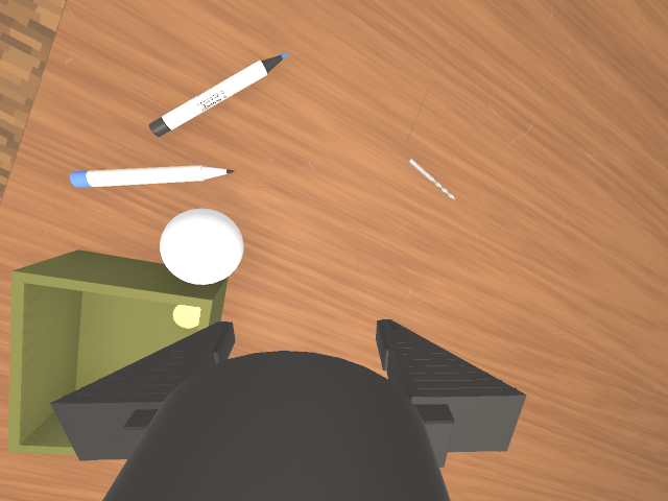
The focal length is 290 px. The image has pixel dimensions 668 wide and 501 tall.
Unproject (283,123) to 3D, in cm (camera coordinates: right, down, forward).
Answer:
(-4.3, -10.7, 24.1)

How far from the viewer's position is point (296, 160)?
25.0 cm

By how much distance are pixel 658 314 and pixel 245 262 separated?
50.6cm

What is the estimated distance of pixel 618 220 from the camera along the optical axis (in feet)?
1.05

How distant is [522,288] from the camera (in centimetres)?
31.9

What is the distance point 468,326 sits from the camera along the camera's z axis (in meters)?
0.32

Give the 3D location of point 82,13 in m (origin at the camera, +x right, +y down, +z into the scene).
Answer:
(-0.179, -0.169, 0.204)

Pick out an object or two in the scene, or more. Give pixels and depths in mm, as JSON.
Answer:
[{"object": "marker", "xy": [144, 175], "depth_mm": 222}, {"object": "ball", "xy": [201, 246], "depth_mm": 197}, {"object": "pen", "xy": [214, 95], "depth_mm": 219}, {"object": "bin", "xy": [88, 332], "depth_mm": 251}, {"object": "coin", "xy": [187, 315], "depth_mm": 260}]

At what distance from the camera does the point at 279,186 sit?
25.2 cm

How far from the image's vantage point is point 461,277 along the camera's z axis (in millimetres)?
303

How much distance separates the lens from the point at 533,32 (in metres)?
0.26

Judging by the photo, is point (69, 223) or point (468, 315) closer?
point (69, 223)

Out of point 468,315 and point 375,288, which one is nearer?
point 375,288

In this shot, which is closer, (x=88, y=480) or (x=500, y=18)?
(x=500, y=18)

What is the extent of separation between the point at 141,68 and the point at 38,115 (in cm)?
8.3

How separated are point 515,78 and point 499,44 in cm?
3.3

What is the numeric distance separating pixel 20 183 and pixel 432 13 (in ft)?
1.18

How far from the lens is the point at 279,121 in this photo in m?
0.24
